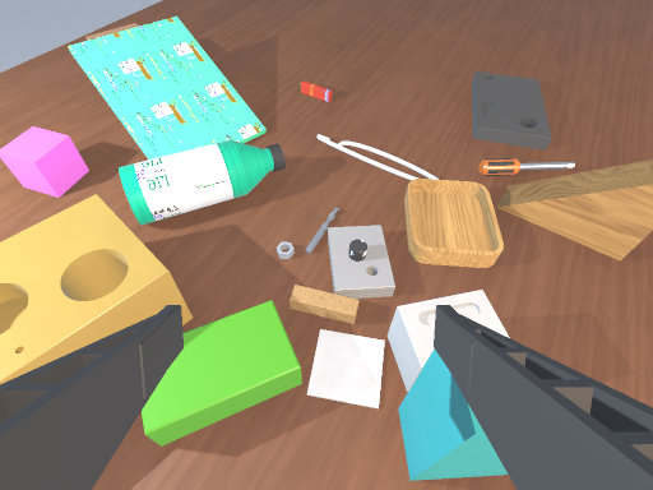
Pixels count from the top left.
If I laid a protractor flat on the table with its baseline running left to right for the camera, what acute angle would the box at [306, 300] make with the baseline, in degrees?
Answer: 15 deg
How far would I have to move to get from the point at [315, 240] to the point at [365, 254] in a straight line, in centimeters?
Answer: 6 cm
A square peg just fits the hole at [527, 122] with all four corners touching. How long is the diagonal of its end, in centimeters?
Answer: 3 cm
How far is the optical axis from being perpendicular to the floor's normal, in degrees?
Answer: 51 deg
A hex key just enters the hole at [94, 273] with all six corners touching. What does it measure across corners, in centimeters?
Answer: 5 cm
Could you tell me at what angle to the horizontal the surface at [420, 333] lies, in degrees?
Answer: 0 deg
